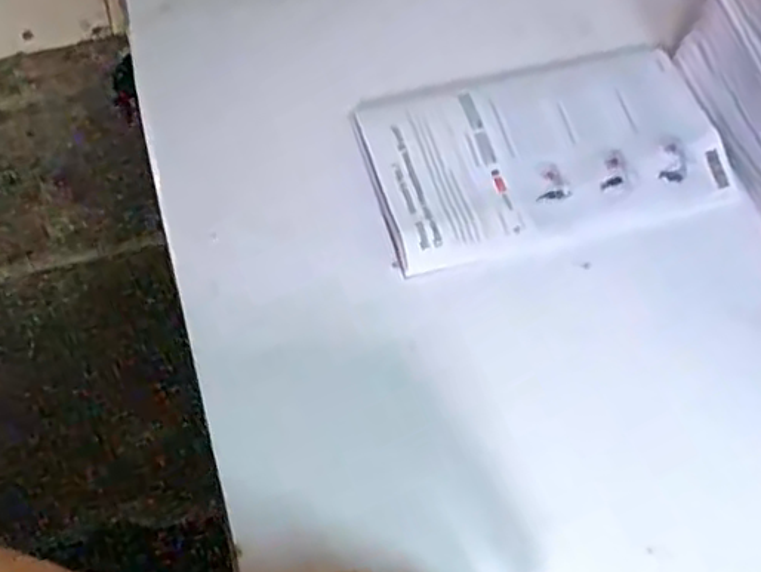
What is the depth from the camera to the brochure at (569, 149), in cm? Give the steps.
Opposite edges: (376, 199), (713, 124)
Actual size across the view ≈ 18.1 cm
Apparent size = √((713 − 376)² + (199 − 124)²) = 345 px
Focal length ≈ 860 px
Distance from the camera = focal length × actual size ÷ apparent size = 860 × 18.1 ÷ 345 = 45.1 cm
